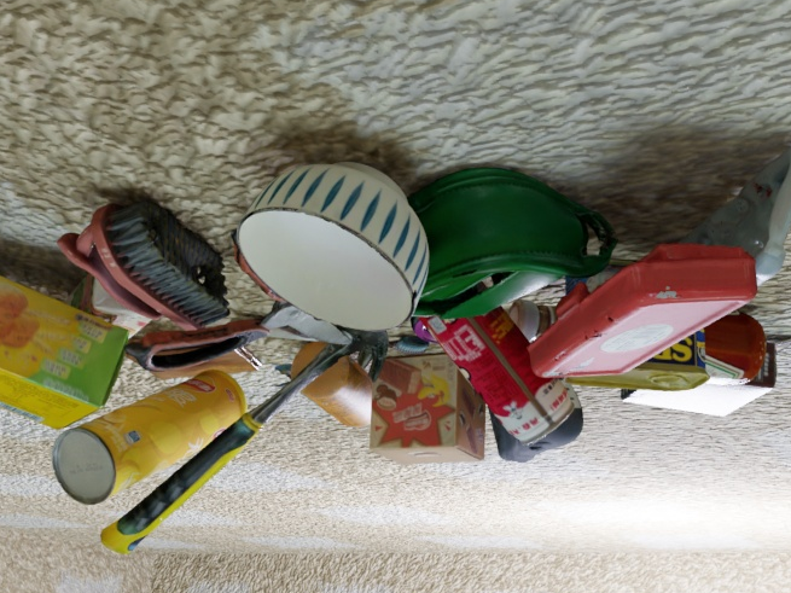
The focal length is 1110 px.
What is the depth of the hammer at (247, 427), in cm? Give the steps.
Edges: (100, 538), (387, 336)
Actual size across the line of sight: about 31.1 cm
Size in pixels = sqrt((387 - 100)^2 + (538 - 336)^2) = 351 px
Distance = focal length * actual size / size in pixels = 1110 * 31.1 / 351 = 98.4 cm
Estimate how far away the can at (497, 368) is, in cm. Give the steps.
Edges: (454, 318), (563, 445)
Actual size across the line of sight: about 12.2 cm
Size in pixels = sqrt((563 - 454)^2 + (445 - 318)^2) = 167 px
Distance = focal length * actual size / size in pixels = 1110 * 12.2 / 167 = 81.1 cm
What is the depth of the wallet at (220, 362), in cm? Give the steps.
Edges: (150, 372), (262, 365)
Actual size across the line of sight: about 11.2 cm
Size in pixels = sqrt((262 - 150)^2 + (372 - 365)^2) = 112 px
Distance = focal length * actual size / size in pixels = 1110 * 11.2 / 112 = 111.0 cm
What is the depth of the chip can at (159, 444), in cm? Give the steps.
Edges: (57, 479), (241, 388)
Actual size across the line of sight: about 19.0 cm
Size in pixels = sqrt((241 - 57)^2 + (479 - 388)^2) = 205 px
Distance = focal length * actual size / size in pixels = 1110 * 19.0 / 205 = 102.9 cm
